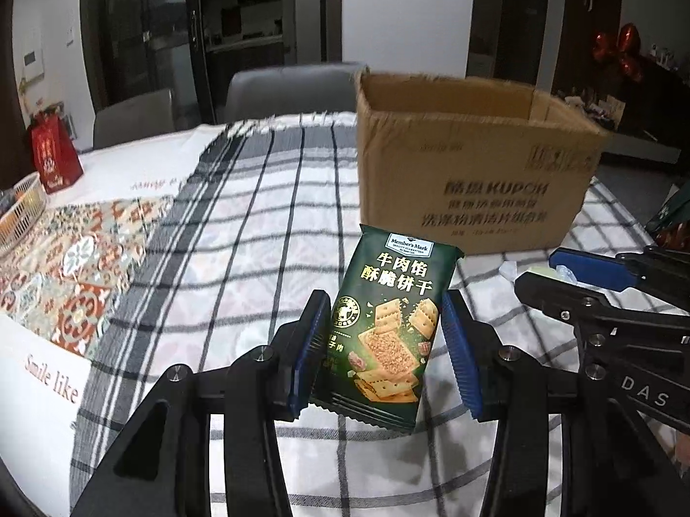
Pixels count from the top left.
> For a 0.079 metres opening, is the green cracker packet seen at (398, 277) narrow enough?
1. No
2. Yes
2
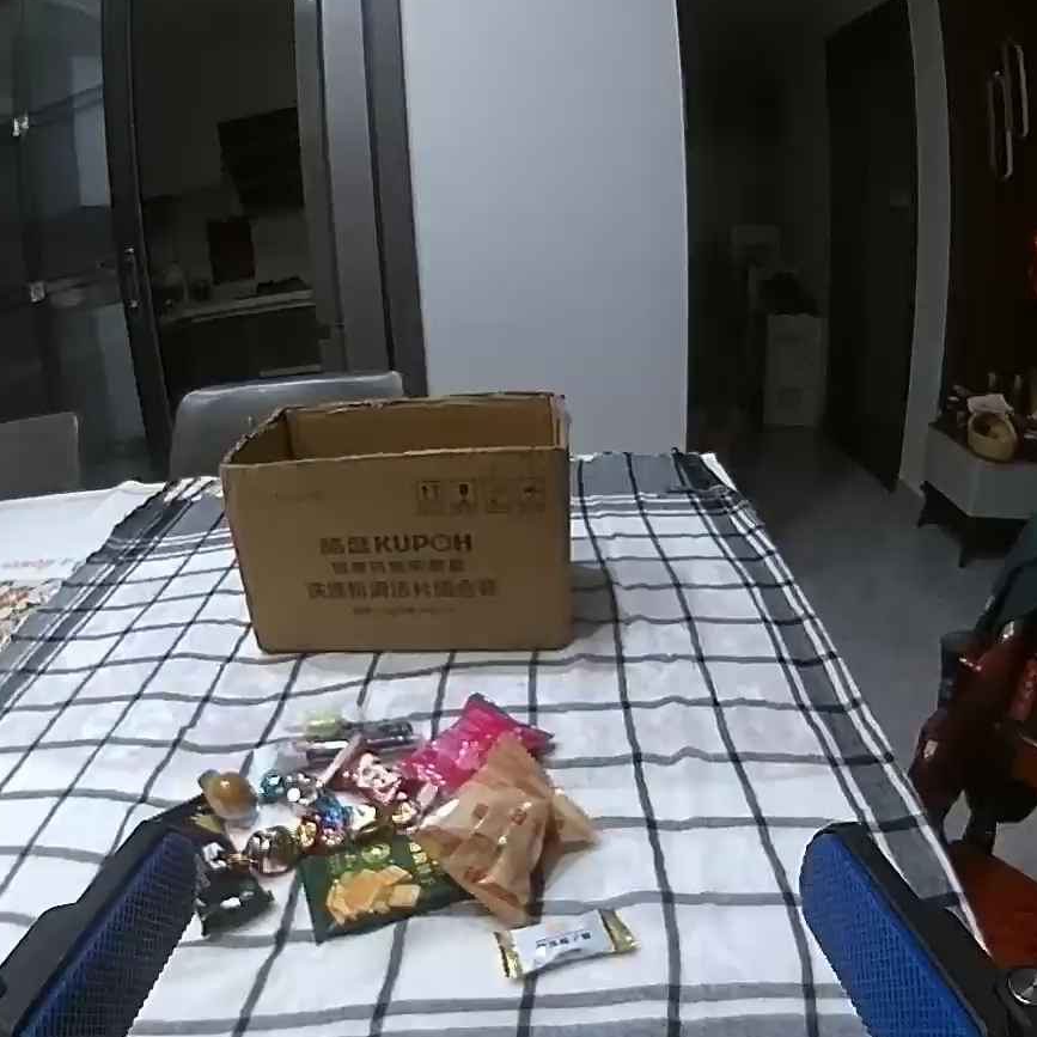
> For a 0.4 metres opening, is the brown cardboard box seen at (404, 524) narrow enough?
1. No
2. Yes
2
